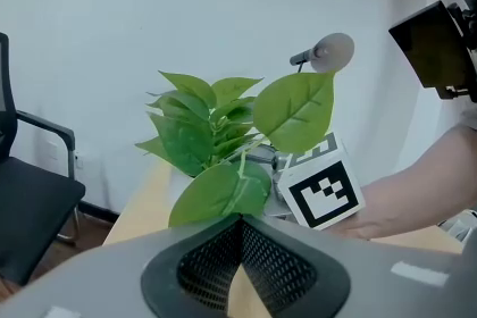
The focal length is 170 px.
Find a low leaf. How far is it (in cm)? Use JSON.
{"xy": [292, 111], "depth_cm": 10.5}
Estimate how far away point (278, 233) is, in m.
0.07
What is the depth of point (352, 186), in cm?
13.7
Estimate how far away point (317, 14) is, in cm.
79.9
